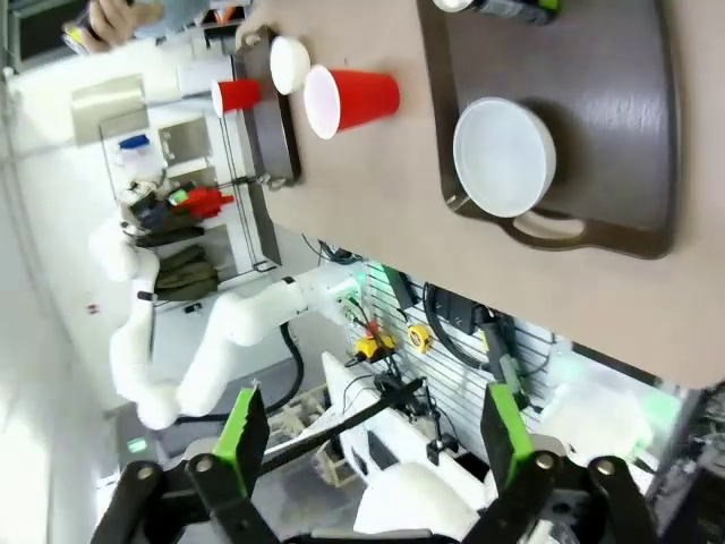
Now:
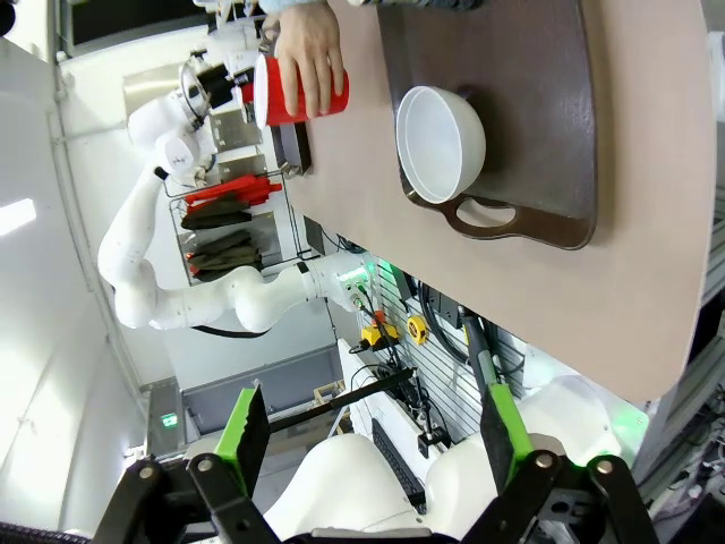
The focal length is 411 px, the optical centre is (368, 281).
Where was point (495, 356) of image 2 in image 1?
[513, 359]
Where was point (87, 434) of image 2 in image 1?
[59, 468]
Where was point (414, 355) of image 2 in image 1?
[414, 364]
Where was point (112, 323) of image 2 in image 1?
[72, 349]
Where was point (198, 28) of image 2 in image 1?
[146, 40]
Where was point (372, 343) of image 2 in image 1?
[369, 355]
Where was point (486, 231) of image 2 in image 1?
[558, 243]
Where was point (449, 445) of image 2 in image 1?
[457, 451]
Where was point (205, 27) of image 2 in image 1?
[152, 38]
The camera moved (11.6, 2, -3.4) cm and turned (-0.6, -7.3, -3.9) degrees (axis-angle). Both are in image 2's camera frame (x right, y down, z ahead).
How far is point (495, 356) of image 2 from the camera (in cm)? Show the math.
Match in image 1: (513, 359)
Lens distortion: too large to triangulate
Estimated depth ≈ 70.8 cm
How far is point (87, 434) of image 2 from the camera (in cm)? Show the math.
Match in image 1: (59, 468)
Lens distortion: too large to triangulate
Estimated depth ≈ 274.0 cm
